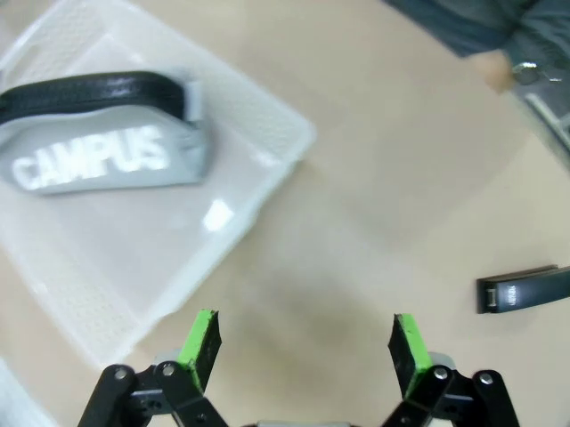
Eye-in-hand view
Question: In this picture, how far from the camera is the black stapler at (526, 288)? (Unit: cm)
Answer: Approx. 22cm

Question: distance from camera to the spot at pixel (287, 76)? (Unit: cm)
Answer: Approx. 28cm

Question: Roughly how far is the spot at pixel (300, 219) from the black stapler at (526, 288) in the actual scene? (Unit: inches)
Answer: Approx. 8in

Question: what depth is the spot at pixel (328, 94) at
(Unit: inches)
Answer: Approx. 11in

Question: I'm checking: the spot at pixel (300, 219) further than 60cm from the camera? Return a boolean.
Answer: False

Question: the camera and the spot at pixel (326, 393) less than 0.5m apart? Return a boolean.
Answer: True

